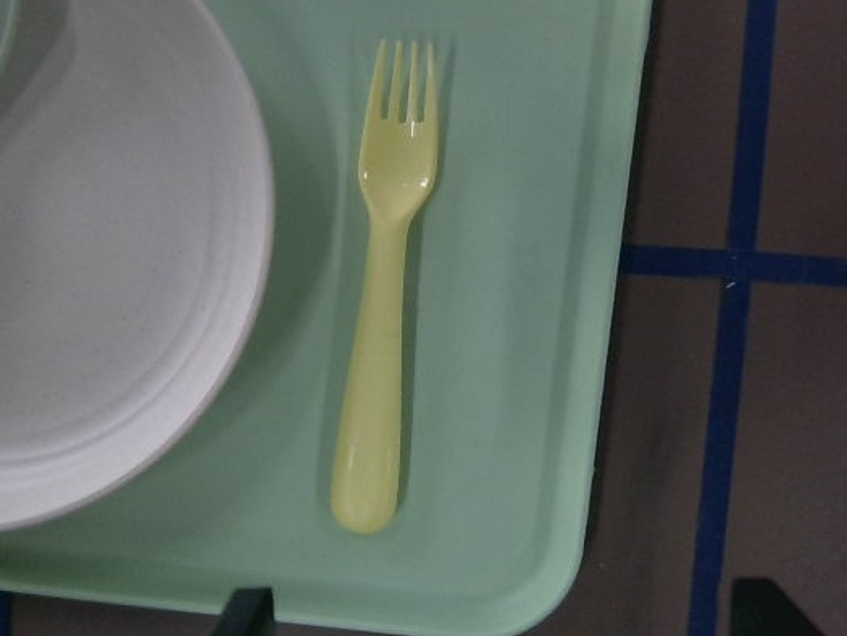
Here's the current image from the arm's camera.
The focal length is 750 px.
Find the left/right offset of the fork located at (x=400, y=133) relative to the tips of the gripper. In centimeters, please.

Probably 2.6 cm to the left.

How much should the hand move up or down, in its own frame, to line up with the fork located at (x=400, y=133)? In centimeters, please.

The gripper should go 11.3 cm up.

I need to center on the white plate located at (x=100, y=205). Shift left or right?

Left, judging by the image.

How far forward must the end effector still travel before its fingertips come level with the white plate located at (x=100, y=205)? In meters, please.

About 0.093 m, forward only.

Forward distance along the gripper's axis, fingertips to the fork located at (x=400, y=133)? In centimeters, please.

Looks like 9.6 cm.

